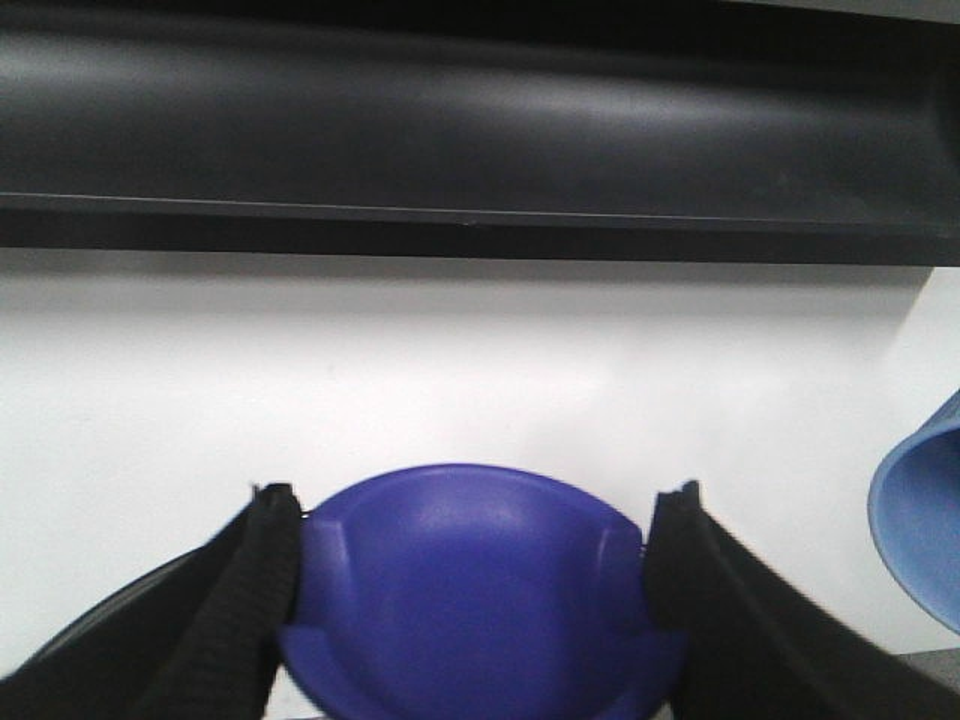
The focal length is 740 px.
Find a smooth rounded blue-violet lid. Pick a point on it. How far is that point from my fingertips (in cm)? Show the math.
Where the fingertips would meet: at (478, 540), depth: about 11.6 cm
Smooth rounded blue-violet lid: at (471, 591), depth: about 11.9 cm
Forward = object depth - fingertip depth = 11.9 - 11.6 = 0.3 cm
Right of the fingertips: about -0.1 cm
Down from the fingertips: about 0.9 cm
Total distance = sqrt(forward^2 + right^2 + down^2) = sqrt(0.3^2 + (-0.1)^2 + 0.9^2) = 1.0 cm
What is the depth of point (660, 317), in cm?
43.9
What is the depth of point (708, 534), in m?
0.099
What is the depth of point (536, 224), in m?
0.339
